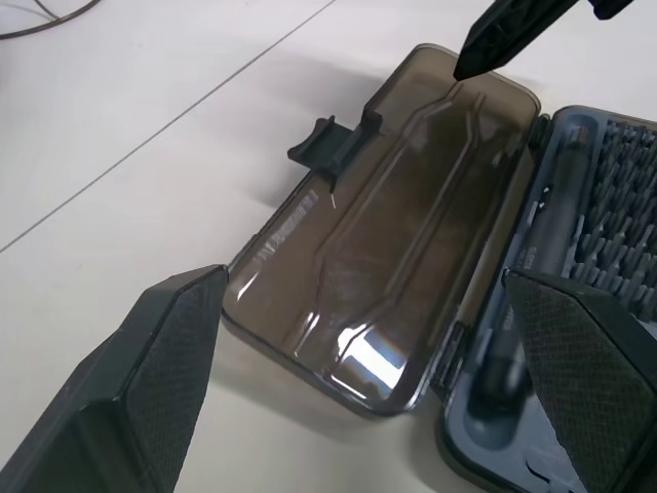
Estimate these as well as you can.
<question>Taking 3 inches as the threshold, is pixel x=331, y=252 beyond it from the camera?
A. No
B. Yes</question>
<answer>B.</answer>
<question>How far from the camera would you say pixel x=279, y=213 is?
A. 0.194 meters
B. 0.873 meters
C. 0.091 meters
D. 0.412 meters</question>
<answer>A.</answer>
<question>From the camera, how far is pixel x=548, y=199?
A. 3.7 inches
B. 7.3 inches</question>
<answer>B.</answer>
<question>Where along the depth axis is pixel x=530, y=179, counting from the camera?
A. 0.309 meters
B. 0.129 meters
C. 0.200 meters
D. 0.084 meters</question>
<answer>C.</answer>
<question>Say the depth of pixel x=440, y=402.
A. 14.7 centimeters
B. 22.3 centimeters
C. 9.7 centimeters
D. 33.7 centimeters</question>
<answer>A.</answer>
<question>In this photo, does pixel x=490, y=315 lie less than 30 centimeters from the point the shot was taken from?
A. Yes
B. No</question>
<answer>A.</answer>
